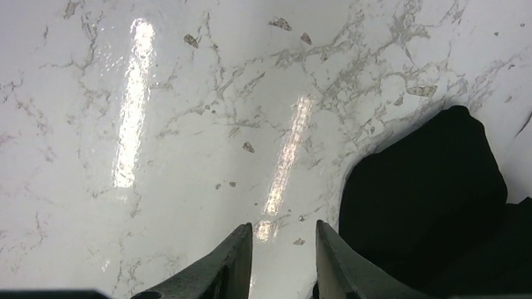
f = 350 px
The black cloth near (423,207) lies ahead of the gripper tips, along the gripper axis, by 9.9 centimeters.
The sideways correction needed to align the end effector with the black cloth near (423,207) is 12.2 centimeters to the right.
